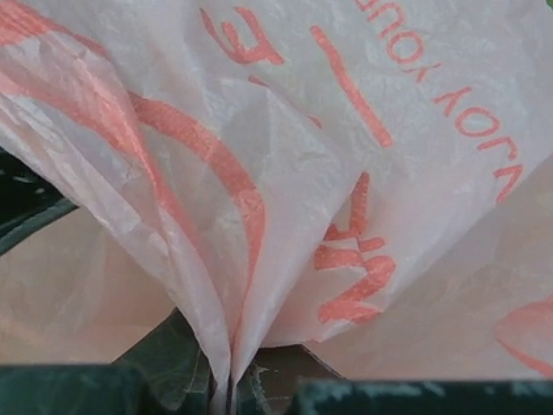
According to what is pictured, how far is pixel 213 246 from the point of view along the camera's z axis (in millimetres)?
92

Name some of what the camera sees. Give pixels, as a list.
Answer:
- bag (296,65)

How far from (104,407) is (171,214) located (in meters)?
0.057

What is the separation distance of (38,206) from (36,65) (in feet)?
0.118

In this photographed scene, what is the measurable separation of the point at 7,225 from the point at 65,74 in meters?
0.038

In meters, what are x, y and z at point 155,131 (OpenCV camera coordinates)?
(-0.021, -0.013, 0.096)

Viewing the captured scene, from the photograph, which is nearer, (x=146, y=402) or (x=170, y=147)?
(x=146, y=402)

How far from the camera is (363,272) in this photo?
0.104 metres

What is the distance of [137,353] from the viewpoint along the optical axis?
0.088 meters

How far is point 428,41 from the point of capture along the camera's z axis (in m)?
0.120

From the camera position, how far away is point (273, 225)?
0.306 feet

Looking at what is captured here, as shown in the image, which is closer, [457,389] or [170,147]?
[457,389]

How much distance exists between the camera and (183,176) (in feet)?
0.309

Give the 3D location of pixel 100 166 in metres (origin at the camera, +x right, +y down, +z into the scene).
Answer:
(-0.029, -0.007, 0.091)

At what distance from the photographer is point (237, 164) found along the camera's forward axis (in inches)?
3.80

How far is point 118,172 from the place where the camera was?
3.58 inches

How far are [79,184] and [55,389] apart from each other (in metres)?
0.064
